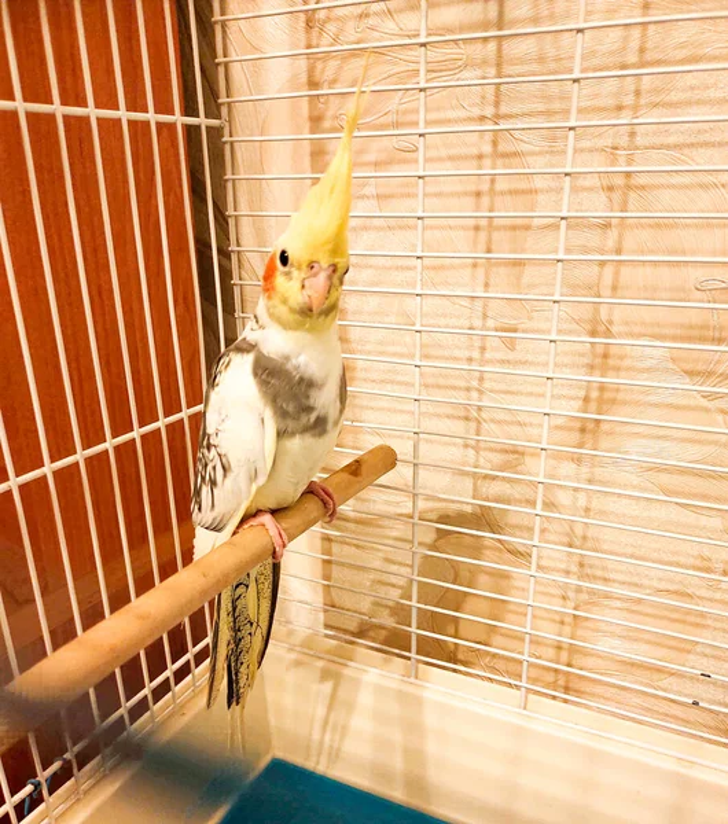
**Tell which is farther away: the bird or the spot at column 150, row 570.**
the spot at column 150, row 570

**Tell which is farther away: the spot at column 699, row 501 or the spot at column 544, row 650.**
the spot at column 544, row 650

**How far off is the spot at column 245, row 190 from whoever took this picture in metres?**
0.455 metres

**In the actual world, the spot at column 150, row 570 is how far from the bird at pixel column 274, row 412 in metres?**
0.147 metres

